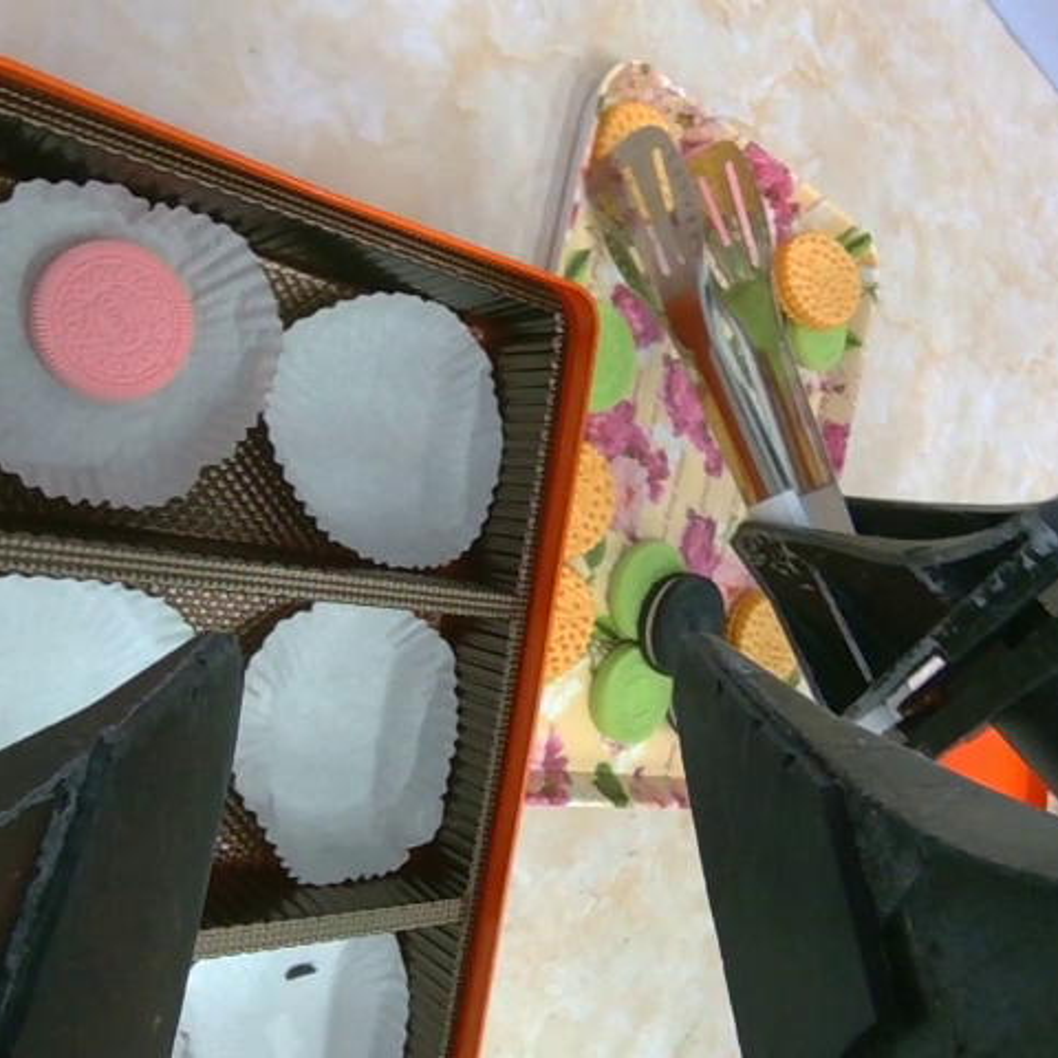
Q1. If one person said the orange cookie @ (818, 274) is left of the pink cookie @ (111, 298) and another said the pink cookie @ (111, 298) is left of the orange cookie @ (818, 274), which claim would be wrong, the second claim or the first claim?
A1. The first claim

Q2. After the orange cookie @ (818, 274) and the pink cookie @ (111, 298) trade places, the pink cookie @ (111, 298) ends up on which side of where it started in the image, right or left?
A2. Right

